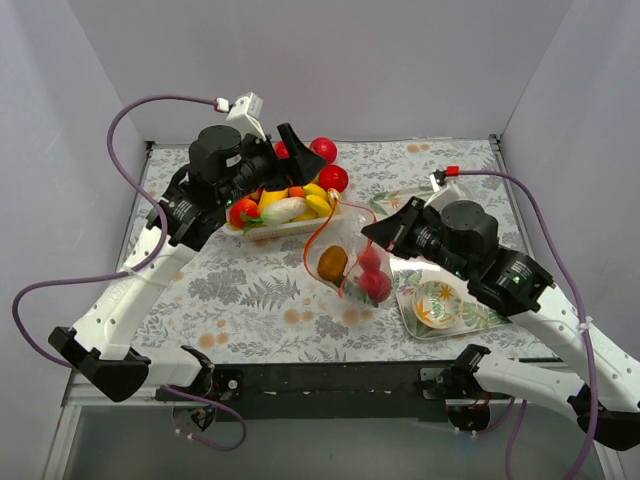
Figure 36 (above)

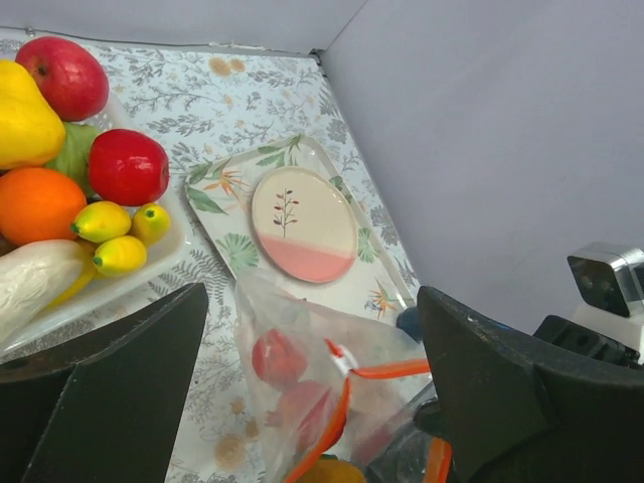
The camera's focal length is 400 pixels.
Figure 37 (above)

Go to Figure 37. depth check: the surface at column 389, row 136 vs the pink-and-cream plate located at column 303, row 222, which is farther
the surface at column 389, row 136

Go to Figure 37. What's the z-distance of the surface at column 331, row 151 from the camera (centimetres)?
79.0 cm

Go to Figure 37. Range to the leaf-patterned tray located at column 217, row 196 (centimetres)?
59.7 cm

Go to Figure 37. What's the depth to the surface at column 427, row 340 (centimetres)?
13.7 cm

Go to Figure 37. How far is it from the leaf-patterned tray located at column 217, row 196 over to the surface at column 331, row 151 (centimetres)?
28.8 cm

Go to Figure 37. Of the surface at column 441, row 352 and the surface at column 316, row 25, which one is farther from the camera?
the surface at column 316, row 25

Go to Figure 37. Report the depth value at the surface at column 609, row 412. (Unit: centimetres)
5.3 cm

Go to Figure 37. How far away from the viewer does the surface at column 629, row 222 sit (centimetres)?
58.2 cm

